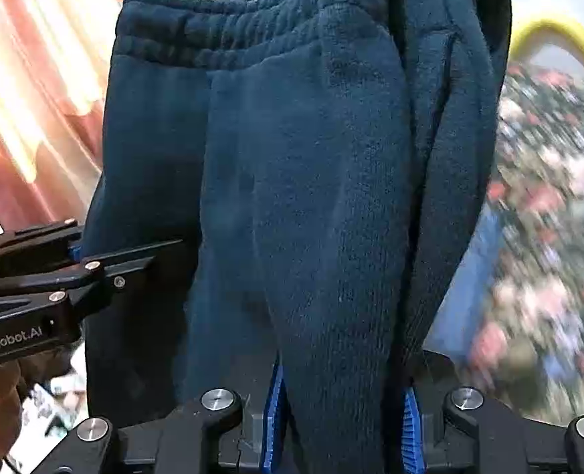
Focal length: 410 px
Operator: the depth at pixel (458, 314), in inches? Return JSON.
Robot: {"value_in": 15.4}
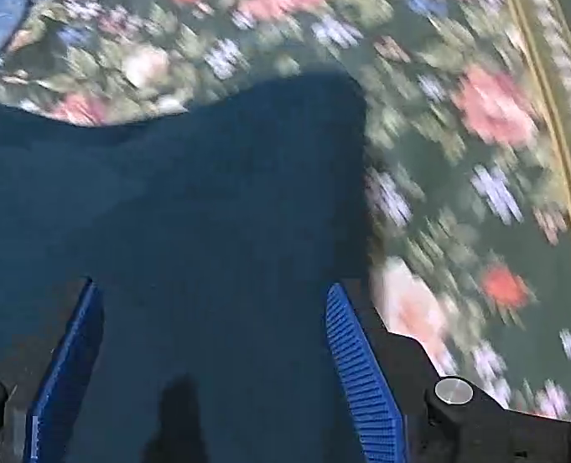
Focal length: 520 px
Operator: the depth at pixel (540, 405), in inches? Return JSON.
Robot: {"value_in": 7.0}
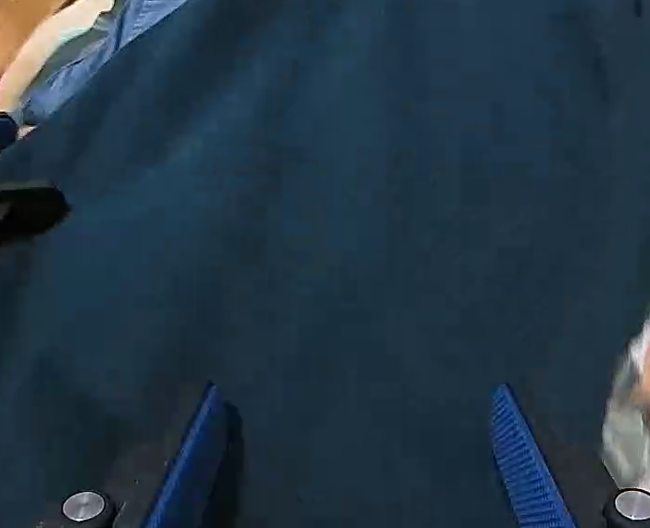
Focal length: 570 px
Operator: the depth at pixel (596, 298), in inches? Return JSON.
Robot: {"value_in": 5.9}
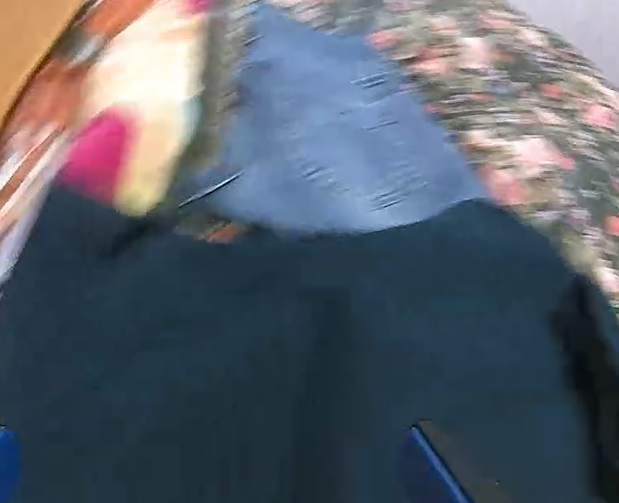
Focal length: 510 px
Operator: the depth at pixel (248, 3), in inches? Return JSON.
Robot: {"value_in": 20.4}
